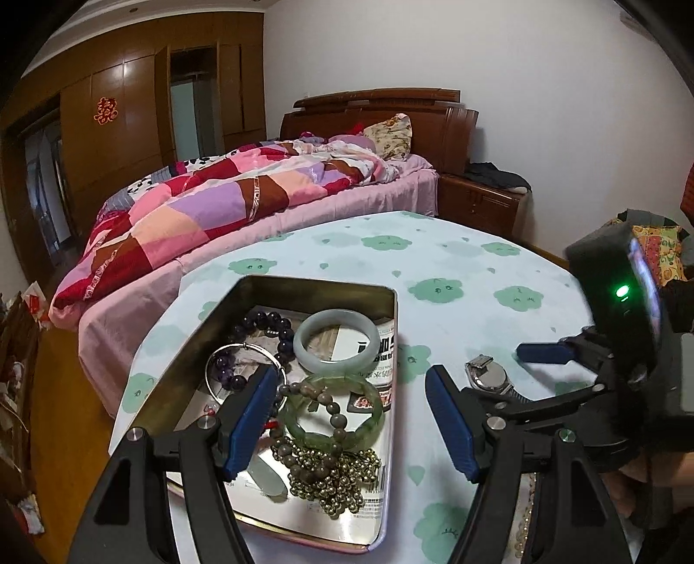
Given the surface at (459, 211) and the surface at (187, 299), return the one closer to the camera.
the surface at (187, 299)
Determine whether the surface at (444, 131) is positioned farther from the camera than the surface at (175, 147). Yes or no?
no
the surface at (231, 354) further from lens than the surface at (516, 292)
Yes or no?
no
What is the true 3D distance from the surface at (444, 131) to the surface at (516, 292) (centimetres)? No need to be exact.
161 centimeters
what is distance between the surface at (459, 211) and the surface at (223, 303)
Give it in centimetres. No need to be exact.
159 centimeters
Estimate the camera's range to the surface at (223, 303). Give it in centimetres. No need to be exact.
21 centimeters
